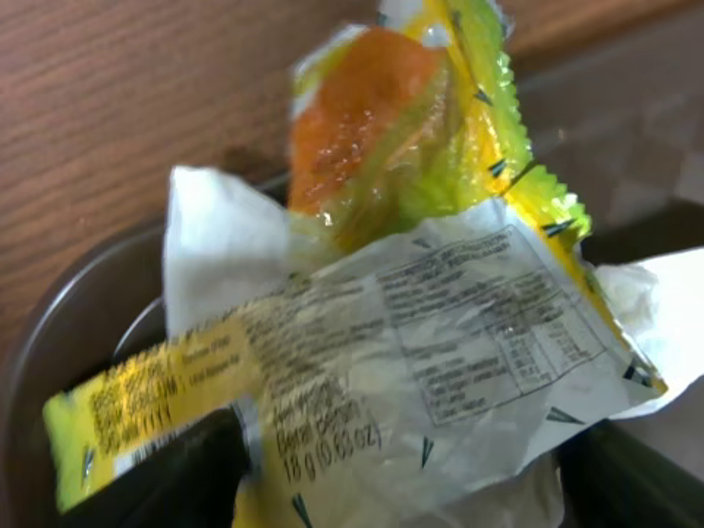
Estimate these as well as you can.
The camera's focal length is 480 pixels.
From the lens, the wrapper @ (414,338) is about 9 centimetres away.
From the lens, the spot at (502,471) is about 8 centimetres away.
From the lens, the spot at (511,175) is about 9 centimetres away.
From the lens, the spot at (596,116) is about 11 centimetres away.
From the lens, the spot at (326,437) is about 8 centimetres away.
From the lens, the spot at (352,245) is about 10 centimetres away.
